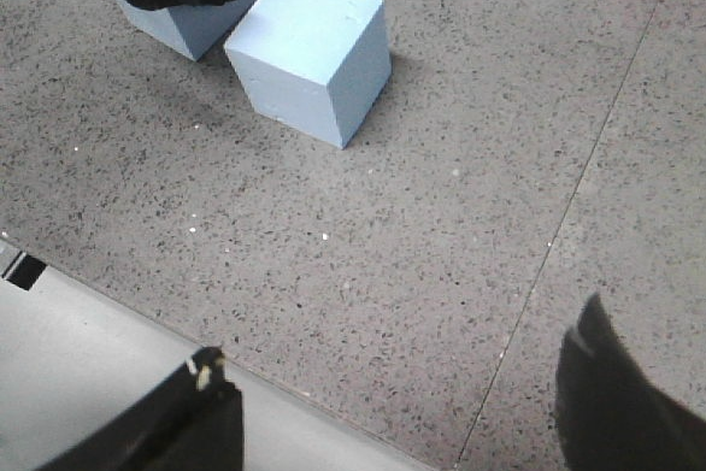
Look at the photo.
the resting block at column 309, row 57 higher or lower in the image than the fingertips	higher
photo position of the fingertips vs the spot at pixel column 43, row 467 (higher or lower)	higher
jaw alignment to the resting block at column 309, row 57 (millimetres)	left by 40 / up by 45
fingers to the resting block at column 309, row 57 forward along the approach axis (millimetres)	204
